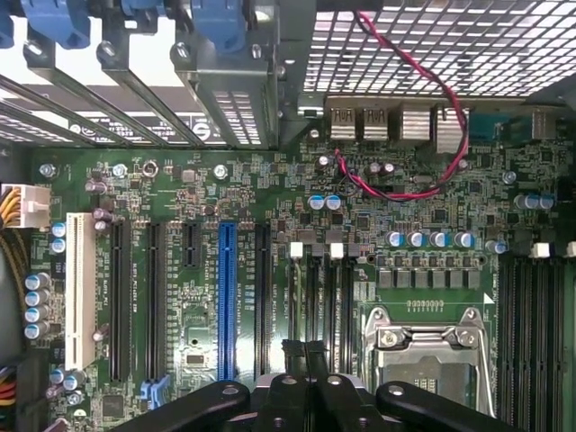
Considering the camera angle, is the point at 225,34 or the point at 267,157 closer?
the point at 225,34

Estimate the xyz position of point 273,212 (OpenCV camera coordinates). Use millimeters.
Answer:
(-8, -4, 209)

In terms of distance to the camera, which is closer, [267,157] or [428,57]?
[428,57]

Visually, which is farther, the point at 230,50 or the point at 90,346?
the point at 90,346

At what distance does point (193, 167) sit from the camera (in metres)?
0.21

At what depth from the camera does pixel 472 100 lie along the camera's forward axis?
0.18 meters

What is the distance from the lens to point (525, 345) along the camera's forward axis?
20.9 cm

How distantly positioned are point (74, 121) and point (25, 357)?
13.4 centimetres

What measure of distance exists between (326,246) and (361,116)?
0.07 meters

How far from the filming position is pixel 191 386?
20.7 cm

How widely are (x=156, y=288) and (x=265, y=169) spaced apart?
94mm

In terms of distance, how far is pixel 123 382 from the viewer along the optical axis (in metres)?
0.20

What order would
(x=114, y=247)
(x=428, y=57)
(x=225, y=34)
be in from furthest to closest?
1. (x=114, y=247)
2. (x=428, y=57)
3. (x=225, y=34)

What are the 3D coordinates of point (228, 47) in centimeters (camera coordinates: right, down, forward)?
(-1.6, -4.6, 9.4)

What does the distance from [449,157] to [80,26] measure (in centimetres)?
17.7

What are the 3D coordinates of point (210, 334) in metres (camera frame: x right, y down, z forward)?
(-0.045, 0.067, 0.208)

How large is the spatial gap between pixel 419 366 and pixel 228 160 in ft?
0.54

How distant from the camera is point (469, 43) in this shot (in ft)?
0.40

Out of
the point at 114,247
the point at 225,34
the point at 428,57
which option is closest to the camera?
the point at 225,34

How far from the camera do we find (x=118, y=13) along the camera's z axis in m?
0.10

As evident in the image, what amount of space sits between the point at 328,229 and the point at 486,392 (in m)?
0.14

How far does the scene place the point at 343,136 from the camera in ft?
0.63

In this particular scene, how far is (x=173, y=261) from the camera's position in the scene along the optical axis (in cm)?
20.7
